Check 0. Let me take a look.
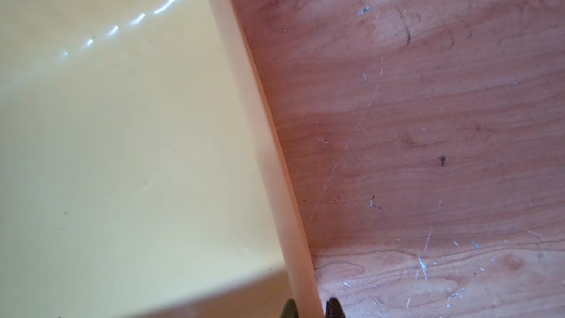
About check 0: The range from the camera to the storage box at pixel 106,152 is 15.9 cm.
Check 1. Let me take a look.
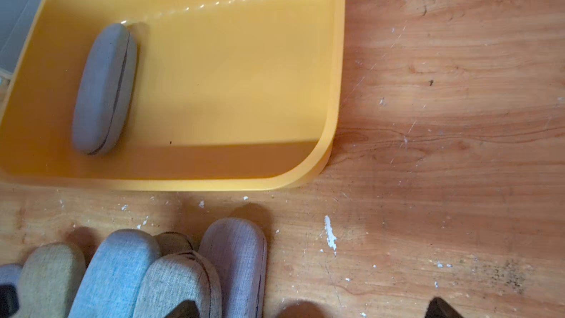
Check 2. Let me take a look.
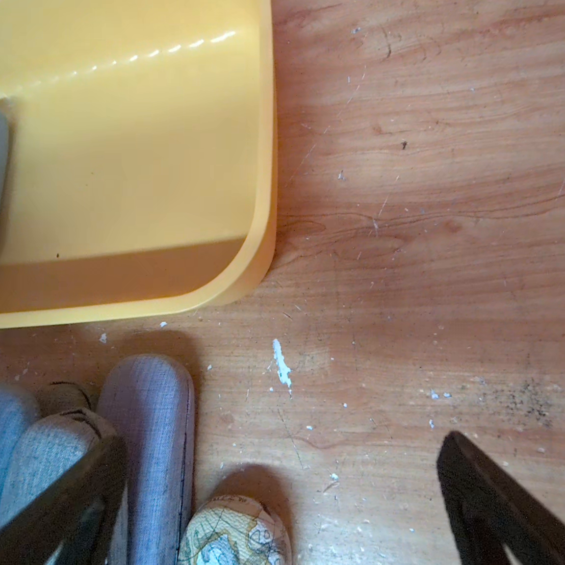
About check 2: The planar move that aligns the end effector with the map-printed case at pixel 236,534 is 2.6 cm to the left and 10.3 cm down.
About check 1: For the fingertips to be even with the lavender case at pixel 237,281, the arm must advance 7.6 cm.
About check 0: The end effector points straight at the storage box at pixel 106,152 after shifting 13.8 cm to the left and 3.0 cm up.
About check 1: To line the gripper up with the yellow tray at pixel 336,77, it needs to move 1.3 cm to the right.
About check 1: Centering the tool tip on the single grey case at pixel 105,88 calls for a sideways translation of 24.4 cm to the left.
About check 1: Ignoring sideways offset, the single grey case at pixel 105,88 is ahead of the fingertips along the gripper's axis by 22.6 cm.
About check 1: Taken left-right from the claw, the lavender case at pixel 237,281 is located 6.3 cm to the left.
